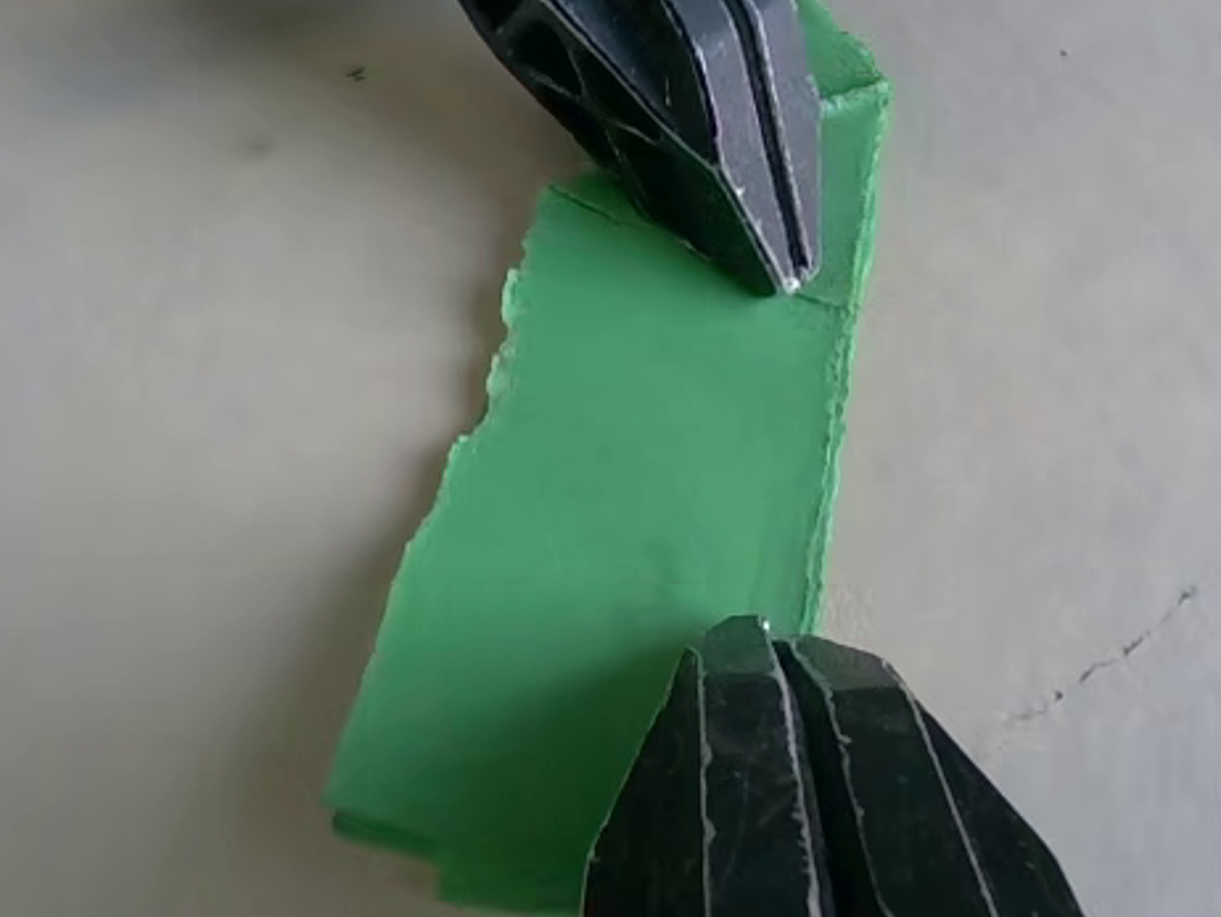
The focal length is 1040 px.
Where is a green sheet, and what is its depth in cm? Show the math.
Location: (638, 495)
Edge pixels: (490, 396), (829, 524)
Size in the image = sqrt((829 - 490)^2 + (524 - 396)^2) = 362 px
True size: about 4.0 cm
Distance = focal length * true size / size in the image = 1040 * 4.0 / 362 = 11.5 cm
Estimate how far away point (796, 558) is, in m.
0.113
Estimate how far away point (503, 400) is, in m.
0.115
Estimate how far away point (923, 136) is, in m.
0.136
